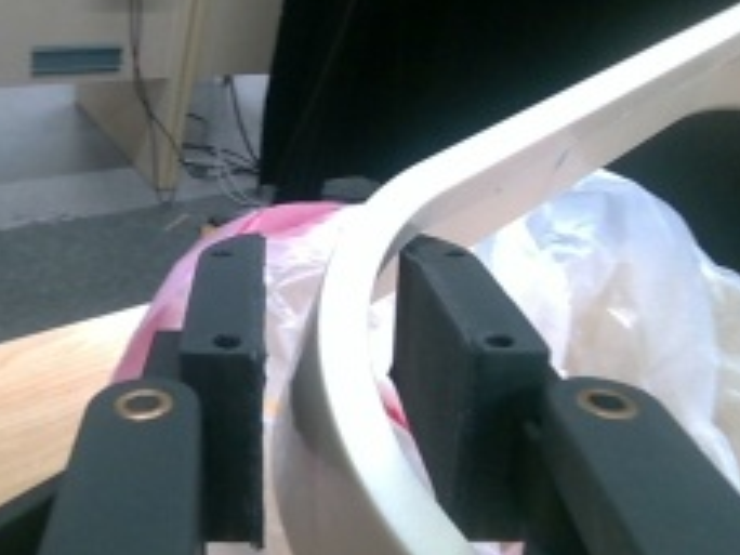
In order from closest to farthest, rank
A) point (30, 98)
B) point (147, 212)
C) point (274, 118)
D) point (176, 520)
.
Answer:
point (176, 520) < point (274, 118) < point (147, 212) < point (30, 98)

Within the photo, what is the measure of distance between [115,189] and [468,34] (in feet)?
3.002

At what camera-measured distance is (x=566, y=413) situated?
7.6cm

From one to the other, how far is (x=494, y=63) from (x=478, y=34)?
0.069 meters

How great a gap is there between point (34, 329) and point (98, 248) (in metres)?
0.292

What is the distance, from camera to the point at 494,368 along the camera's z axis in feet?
0.272

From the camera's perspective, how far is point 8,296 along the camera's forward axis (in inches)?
51.25

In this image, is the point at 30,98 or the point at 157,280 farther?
the point at 30,98

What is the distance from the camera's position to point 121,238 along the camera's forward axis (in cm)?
155.2

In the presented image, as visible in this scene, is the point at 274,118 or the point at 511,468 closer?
the point at 511,468

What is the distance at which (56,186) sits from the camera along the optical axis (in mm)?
1629

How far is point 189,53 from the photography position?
1573mm

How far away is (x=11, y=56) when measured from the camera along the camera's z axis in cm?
131.3

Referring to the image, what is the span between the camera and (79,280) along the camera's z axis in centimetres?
140.0

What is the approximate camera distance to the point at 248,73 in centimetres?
173.8

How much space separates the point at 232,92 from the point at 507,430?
73.48 inches

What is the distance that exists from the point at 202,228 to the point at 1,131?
639 mm

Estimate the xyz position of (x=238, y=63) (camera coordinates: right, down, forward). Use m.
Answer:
(-0.326, -0.531, 1.700)

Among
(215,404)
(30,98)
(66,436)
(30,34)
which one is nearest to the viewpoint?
(215,404)

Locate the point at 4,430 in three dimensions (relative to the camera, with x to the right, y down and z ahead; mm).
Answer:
(-242, 102, 440)

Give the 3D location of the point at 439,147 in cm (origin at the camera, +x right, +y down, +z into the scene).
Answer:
(14.2, -27.8, 153.7)

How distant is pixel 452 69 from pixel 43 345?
1143 mm

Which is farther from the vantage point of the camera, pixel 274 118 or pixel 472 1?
pixel 274 118
